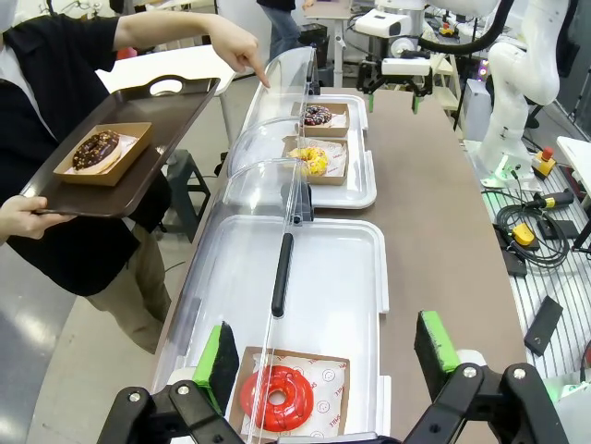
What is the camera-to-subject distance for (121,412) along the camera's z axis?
0.081 m

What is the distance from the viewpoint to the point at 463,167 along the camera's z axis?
28.55 inches

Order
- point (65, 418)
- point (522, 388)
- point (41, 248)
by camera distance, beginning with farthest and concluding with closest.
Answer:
point (65, 418) > point (41, 248) > point (522, 388)

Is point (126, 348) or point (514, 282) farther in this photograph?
point (126, 348)

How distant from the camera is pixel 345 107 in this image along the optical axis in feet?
2.865

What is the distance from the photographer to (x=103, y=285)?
2.149ft

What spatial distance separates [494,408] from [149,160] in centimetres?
50.5

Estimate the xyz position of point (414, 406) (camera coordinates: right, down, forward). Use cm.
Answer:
(16.6, 24.9, 39.9)

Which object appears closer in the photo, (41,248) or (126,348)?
(41,248)

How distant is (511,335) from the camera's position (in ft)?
1.475

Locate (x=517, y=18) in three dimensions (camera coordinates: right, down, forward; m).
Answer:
(1.433, -1.338, 1.501)

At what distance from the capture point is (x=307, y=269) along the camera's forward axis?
0.557 m

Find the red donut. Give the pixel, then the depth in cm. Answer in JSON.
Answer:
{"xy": [278, 399], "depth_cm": 39.9}

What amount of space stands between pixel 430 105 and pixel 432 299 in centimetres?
66.2

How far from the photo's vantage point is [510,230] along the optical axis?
758 millimetres

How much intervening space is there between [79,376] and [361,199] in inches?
58.60

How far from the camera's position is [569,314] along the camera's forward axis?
0.594m

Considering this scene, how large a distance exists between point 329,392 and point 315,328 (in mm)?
102
